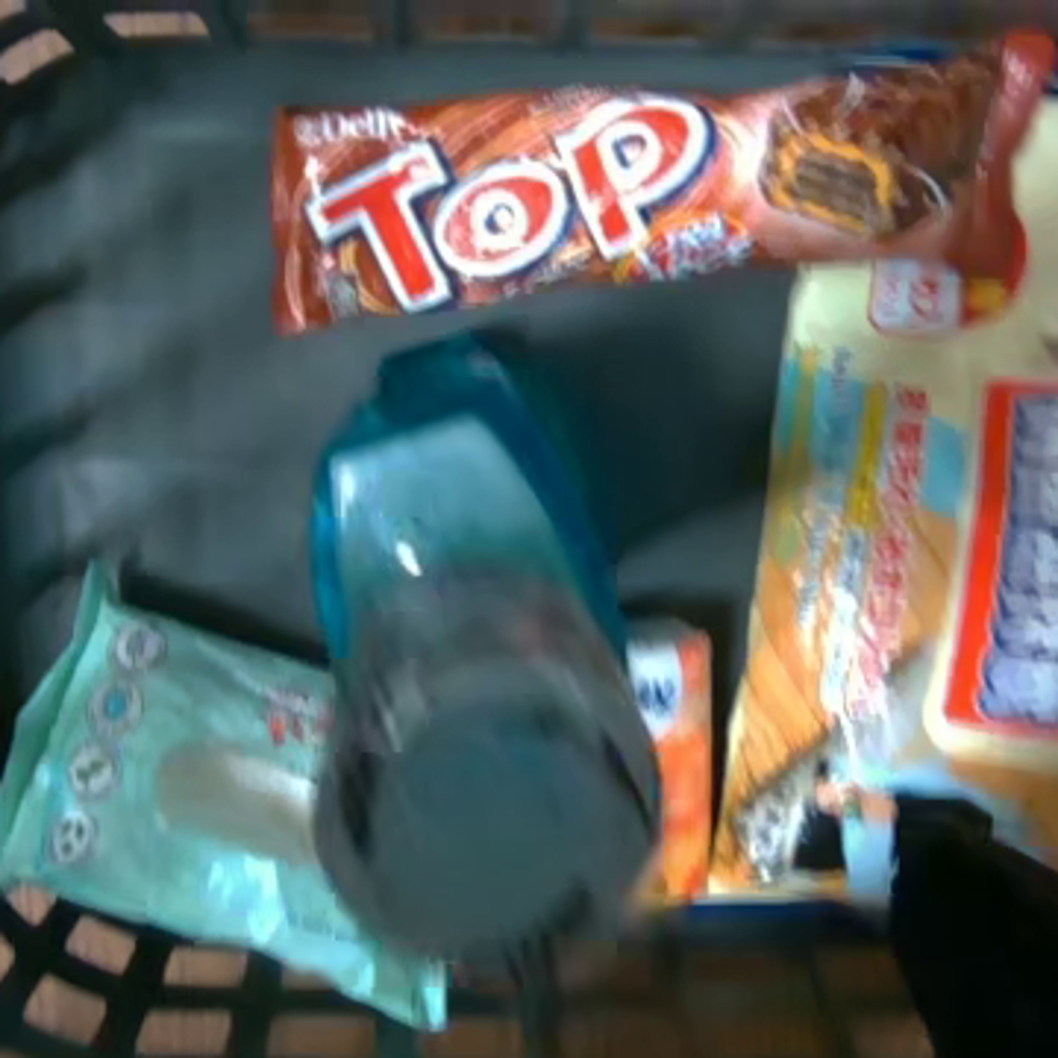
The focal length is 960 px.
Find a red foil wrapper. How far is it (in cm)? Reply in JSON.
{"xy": [498, 195], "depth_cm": 22.2}
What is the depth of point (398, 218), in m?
0.225
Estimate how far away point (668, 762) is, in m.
0.239
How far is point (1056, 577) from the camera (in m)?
0.224
